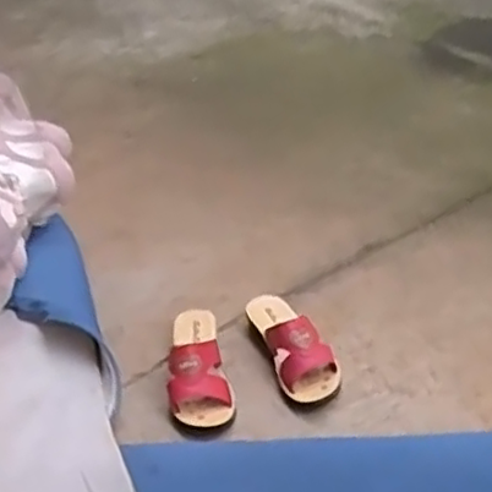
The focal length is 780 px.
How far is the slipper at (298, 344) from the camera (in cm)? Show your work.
Opposite edges: (270, 294), (321, 404)
True size across the view: about 17.3 cm
Size in the image = sqrt((321 - 270)^2 + (404 - 294)^2) = 121 px
Distance from the camera = focal length * true size / size in the image = 780 * 17.3 / 121 = 111.5 cm
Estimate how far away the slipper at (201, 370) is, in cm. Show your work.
Opposite edges: (190, 309), (207, 431)
True size across the view: about 17.5 cm
Size in the image = sqrt((207 - 190)^2 + (431 - 309)^2) = 123 px
Distance from the camera = focal length * true size / size in the image = 780 * 17.5 / 123 = 111.0 cm
